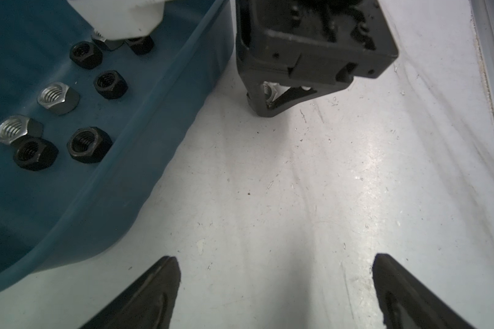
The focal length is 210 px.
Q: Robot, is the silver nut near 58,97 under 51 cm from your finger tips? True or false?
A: True
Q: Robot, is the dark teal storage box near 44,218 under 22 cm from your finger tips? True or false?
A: True
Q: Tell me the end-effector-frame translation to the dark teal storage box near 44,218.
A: 15.7 cm left; 2.0 cm down; 4.5 cm forward
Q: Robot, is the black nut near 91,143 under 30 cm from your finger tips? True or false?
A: True
